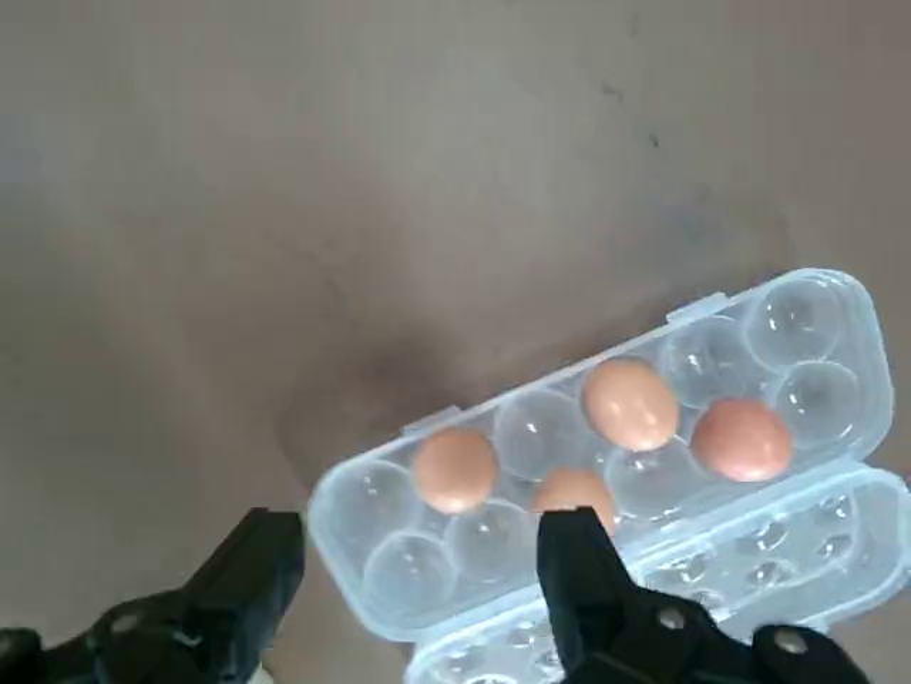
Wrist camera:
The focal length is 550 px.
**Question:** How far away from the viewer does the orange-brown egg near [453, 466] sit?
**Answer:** Maybe 26.8cm.

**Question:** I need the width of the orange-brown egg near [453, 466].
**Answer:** roughly 4.3cm

